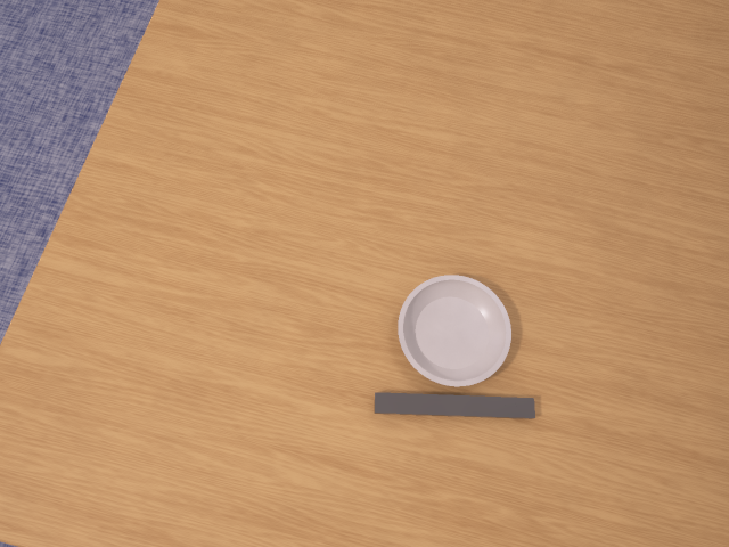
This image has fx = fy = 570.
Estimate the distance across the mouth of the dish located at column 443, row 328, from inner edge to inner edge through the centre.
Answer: 8.8 centimetres
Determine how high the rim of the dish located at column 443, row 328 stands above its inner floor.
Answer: 1.3 centimetres
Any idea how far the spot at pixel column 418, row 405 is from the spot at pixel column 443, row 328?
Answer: 7.1 centimetres
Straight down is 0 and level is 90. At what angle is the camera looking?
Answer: 19 deg
